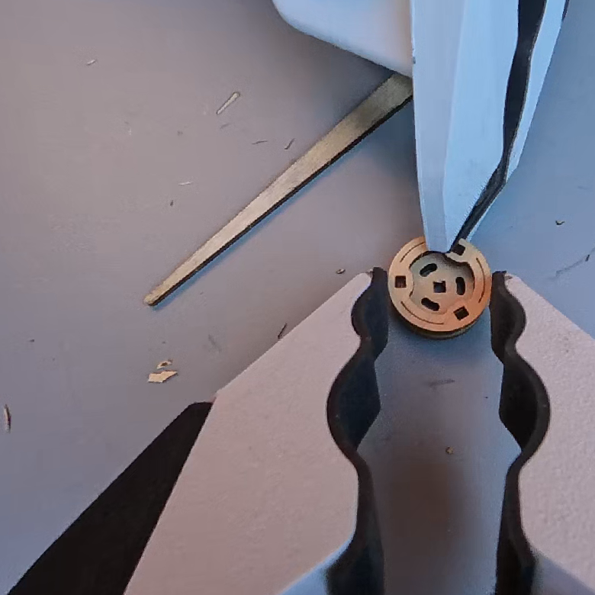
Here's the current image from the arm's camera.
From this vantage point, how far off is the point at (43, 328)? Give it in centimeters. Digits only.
17.3
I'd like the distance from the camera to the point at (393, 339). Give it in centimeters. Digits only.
16.0
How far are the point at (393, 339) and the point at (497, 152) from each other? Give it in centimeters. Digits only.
5.4
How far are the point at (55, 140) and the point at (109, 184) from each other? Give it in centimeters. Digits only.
1.9
